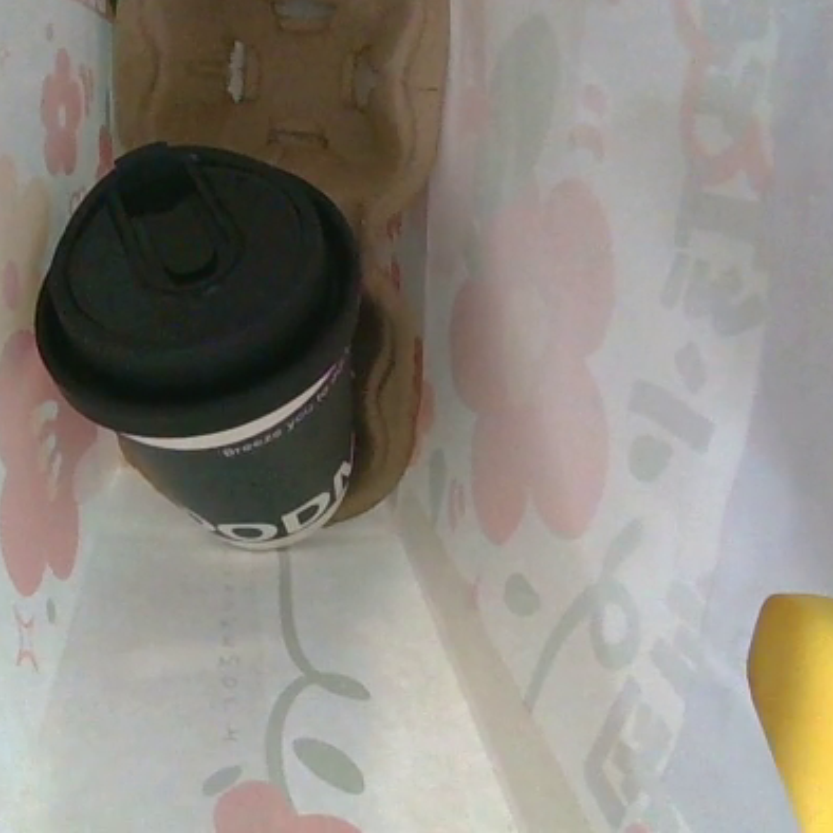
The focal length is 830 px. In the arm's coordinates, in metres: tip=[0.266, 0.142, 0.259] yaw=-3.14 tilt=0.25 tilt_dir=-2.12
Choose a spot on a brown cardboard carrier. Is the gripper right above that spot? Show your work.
Brown cardboard carrier: pixel (284, 32)
Going straight down, the gripper lands at: (284, 376)
Offset right in the image ≈ 0.010 m
Offset up in the image ≈ 0.090 m
Image right, in the arm's axes = (cos(yaw), sin(yaw)) = (cos(-3.14), sin(-3.14)) = (-1.000, -0.002)
Image up, in the arm's axes = (-sin(yaw), cos(yaw)) = (0.002, -1.000)
Move = offset right × image right + offset up × image up = 0.010 × (-1.000, -0.002) + 0.090 × (0.002, -1.000) = (-0.010, -0.090) m
Target = tip + move = (0.266, 0.142) + (-0.010, -0.090) = (0.256, 0.052) m
Distance to move = √((-0.010)² + (-0.090)²) = 0.091 m
Lined up (within 0.02 m)? 0.091 ≥ 0.02, so no
